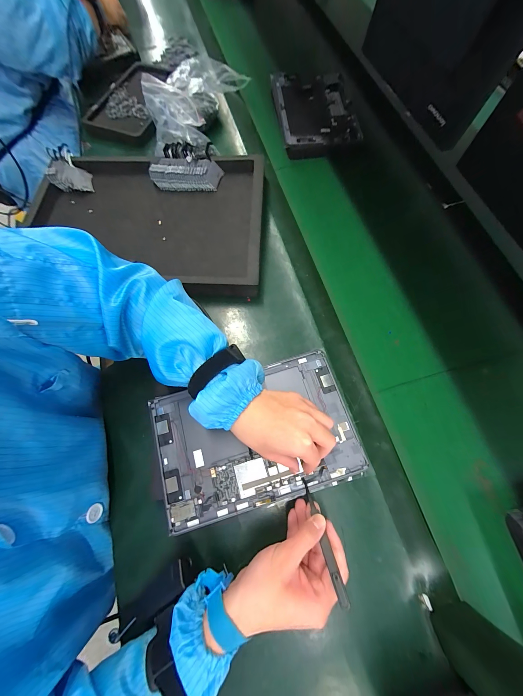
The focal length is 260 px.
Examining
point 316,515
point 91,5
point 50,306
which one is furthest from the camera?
point 91,5

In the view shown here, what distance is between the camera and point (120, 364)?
411 millimetres

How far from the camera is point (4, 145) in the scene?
663mm

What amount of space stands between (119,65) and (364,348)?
0.946 meters

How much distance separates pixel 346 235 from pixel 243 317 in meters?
0.274

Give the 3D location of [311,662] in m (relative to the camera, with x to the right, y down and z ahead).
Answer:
(0.055, 0.348, 0.283)

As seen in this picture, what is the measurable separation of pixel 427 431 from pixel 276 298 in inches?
12.09

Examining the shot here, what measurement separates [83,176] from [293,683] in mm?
835

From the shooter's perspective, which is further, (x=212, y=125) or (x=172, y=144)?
(x=212, y=125)

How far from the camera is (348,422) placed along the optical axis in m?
0.344

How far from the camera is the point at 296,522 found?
0.297 metres

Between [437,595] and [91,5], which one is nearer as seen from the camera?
[437,595]

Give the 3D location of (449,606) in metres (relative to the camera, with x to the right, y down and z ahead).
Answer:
(0.211, 0.290, 0.288)

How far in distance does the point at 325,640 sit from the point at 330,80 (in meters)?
1.105

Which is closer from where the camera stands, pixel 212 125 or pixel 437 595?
pixel 437 595

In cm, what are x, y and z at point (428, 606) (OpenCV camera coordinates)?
(19.2, 29.7, 29.5)

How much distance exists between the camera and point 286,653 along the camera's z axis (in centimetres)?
29.0

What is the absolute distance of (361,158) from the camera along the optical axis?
56.0 cm

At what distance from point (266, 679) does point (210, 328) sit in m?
0.387

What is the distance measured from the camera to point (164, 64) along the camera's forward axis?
67.0 cm

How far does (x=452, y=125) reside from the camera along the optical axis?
19.83 inches

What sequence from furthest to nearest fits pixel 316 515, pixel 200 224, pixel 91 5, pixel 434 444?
pixel 91 5 → pixel 200 224 → pixel 434 444 → pixel 316 515

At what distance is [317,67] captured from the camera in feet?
2.185
